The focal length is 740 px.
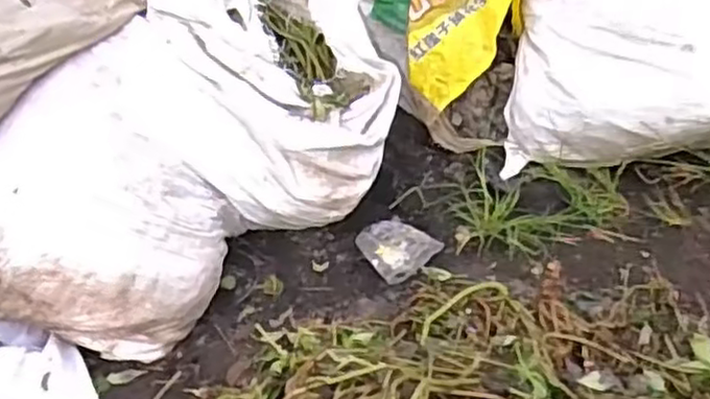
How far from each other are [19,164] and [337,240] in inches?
20.90

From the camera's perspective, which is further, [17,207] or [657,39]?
[657,39]

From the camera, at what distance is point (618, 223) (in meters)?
1.312

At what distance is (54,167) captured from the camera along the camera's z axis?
1085mm

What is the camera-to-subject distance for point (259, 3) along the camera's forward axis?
129.4 cm

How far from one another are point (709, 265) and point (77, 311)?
1011 millimetres

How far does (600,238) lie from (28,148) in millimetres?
911

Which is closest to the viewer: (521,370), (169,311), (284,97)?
(521,370)

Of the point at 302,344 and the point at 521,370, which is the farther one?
the point at 302,344

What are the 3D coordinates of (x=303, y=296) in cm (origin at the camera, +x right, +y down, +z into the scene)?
(-8.8, 16.4, 125.8)

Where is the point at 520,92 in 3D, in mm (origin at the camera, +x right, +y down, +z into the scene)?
(325, -210, 1456)

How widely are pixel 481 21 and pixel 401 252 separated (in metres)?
0.522

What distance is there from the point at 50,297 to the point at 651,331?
0.854 m

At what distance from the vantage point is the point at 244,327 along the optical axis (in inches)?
47.50

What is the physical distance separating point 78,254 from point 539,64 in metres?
0.886

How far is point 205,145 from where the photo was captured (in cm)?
119.9

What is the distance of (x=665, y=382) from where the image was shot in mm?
979

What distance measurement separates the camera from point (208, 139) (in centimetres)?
120.2

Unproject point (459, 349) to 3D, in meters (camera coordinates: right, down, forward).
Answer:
(0.150, 0.215, 1.062)

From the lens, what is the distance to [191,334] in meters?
1.188

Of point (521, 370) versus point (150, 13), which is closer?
point (521, 370)

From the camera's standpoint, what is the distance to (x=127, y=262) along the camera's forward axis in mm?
1066

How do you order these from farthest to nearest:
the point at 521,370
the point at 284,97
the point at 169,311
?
the point at 284,97 → the point at 169,311 → the point at 521,370
